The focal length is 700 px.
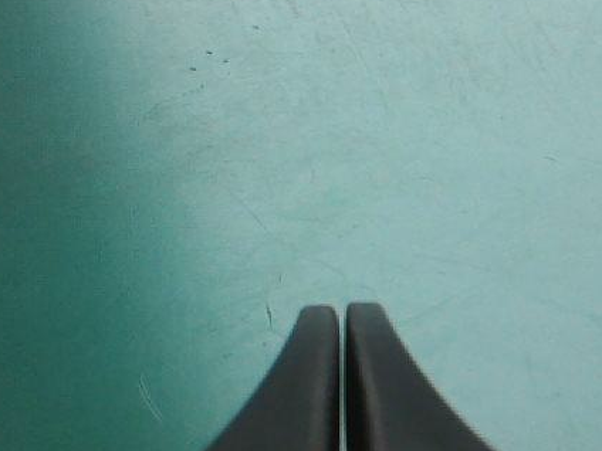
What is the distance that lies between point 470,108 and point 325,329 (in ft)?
0.84

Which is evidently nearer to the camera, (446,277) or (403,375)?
(403,375)

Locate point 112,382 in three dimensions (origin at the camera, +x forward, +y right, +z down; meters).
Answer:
(0.278, -0.071, 0.059)

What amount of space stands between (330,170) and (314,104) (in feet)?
0.13

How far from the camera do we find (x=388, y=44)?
0.36 meters

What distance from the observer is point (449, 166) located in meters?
0.32

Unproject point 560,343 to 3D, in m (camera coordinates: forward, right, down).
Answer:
(0.280, 0.103, 0.047)

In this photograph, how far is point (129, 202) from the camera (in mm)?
318

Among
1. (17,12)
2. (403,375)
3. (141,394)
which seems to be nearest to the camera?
(403,375)

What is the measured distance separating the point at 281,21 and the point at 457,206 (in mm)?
143

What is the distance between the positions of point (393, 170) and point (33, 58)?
7.60 inches

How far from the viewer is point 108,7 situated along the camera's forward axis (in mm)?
381

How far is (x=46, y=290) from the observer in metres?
0.30

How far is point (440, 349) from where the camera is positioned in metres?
0.28

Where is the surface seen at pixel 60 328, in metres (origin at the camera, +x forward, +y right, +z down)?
(0.290, -0.095, 0.040)

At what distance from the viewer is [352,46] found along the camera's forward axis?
0.36 metres

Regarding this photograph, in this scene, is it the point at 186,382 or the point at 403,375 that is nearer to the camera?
the point at 403,375

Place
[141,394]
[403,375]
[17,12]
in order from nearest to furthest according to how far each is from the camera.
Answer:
[403,375] → [141,394] → [17,12]

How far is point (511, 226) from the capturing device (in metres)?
0.31

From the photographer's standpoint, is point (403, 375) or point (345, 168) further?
point (345, 168)

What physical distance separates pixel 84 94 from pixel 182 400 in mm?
163

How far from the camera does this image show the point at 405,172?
12.67 inches

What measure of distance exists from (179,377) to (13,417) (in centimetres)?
6.0
